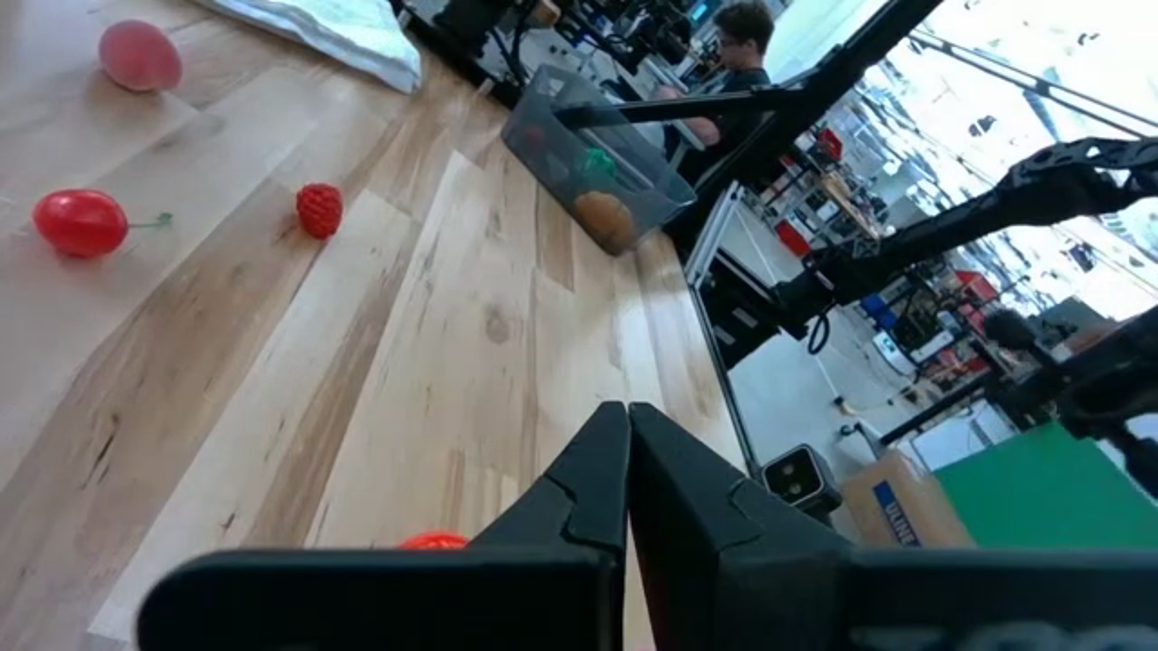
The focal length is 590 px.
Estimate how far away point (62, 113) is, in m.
0.251
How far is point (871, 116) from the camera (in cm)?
466.7
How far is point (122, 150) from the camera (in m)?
0.259
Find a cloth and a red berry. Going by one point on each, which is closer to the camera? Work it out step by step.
Cloth: pixel (351, 29), depth ≈ 48.2 cm
Red berry: pixel (319, 198), depth ≈ 30.5 cm
Comparison: 30.5 < 48.2
Closer to the camera: red berry
